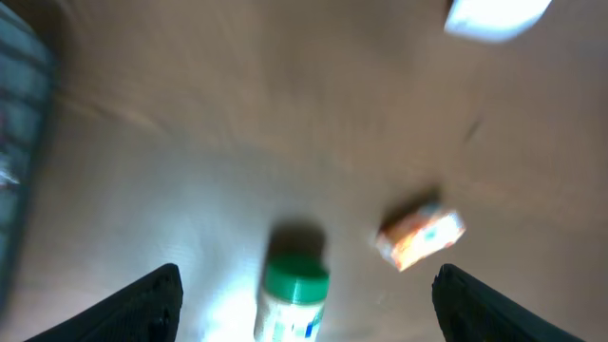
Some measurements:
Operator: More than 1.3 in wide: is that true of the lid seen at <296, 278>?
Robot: yes
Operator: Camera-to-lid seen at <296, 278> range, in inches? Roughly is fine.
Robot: 12 in
